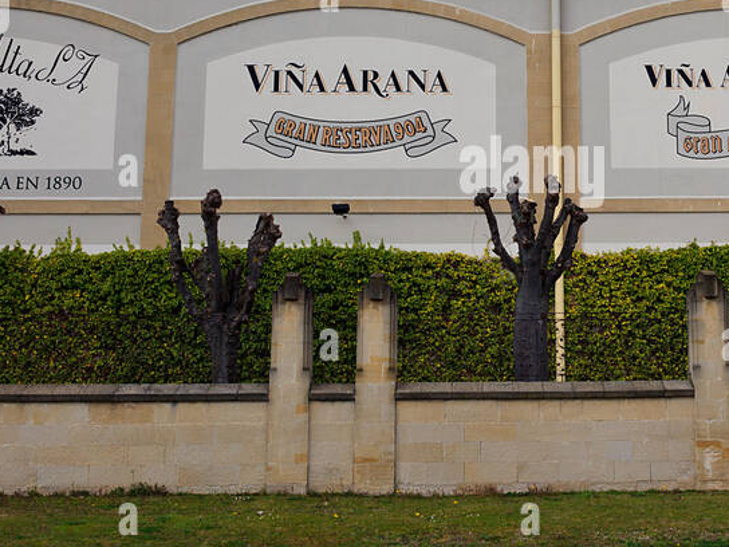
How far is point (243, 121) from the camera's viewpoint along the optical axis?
23180 millimetres

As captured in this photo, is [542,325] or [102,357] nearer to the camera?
[542,325]

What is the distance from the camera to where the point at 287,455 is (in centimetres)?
1517

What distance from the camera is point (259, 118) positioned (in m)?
23.1

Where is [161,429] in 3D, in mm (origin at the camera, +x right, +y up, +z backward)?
(-2767, -2167, -15519)

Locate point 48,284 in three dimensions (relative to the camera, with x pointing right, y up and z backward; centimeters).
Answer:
(-580, -19, -2103)

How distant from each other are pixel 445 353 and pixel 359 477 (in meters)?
4.56

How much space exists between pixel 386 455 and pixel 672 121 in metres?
11.0

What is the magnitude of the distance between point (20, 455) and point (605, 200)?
1205cm

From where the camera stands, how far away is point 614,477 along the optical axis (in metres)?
14.6

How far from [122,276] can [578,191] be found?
914cm

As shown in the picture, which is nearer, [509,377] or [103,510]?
[103,510]

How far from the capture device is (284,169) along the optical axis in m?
22.8

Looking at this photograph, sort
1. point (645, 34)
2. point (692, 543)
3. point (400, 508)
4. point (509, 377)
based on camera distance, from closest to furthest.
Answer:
point (692, 543)
point (400, 508)
point (509, 377)
point (645, 34)

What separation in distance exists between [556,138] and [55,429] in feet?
37.8

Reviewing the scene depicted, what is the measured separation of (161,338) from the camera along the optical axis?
20.1 metres

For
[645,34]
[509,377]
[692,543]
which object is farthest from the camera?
[645,34]

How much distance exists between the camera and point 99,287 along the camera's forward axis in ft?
67.8

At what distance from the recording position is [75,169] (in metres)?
23.3

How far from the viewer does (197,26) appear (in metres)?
23.6

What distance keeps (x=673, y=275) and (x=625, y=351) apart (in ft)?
6.46

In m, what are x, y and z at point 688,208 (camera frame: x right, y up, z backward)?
(6.76, 1.35, -21.43)

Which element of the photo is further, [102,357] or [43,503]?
[102,357]
